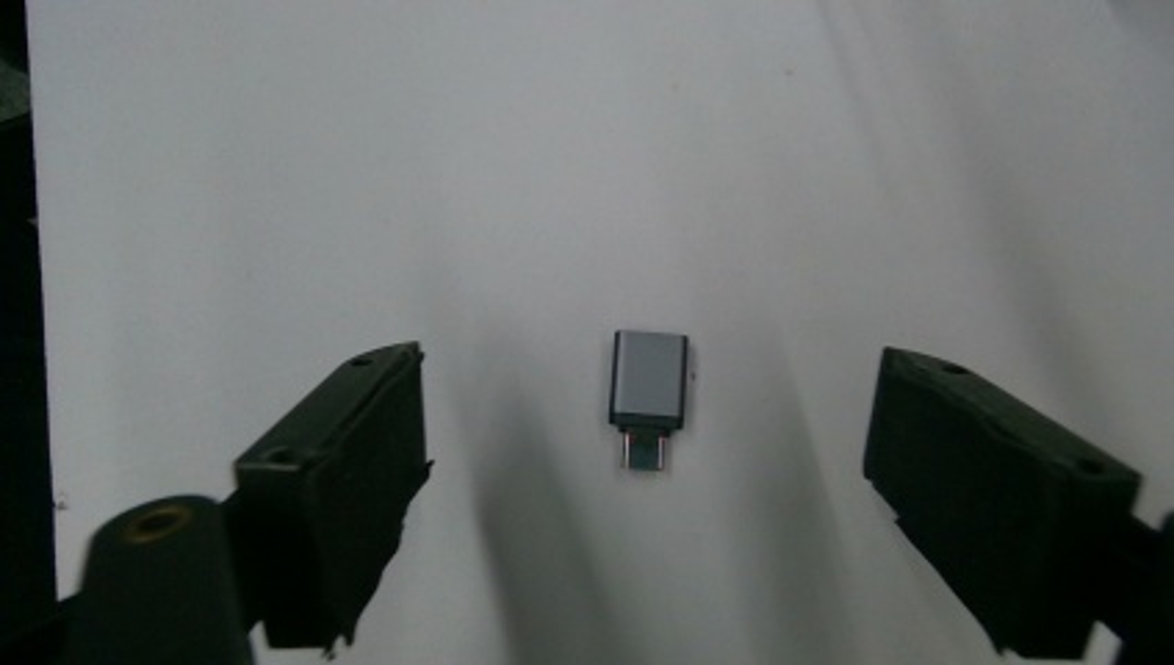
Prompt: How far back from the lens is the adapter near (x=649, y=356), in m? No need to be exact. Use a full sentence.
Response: Seen from the camera, the adapter near (x=649, y=356) lies at a depth of 0.12 meters.

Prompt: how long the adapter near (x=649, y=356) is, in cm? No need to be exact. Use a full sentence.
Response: Measured along its longest side, the adapter near (x=649, y=356) is about 3 centimeters.

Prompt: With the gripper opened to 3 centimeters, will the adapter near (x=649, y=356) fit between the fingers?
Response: Yes

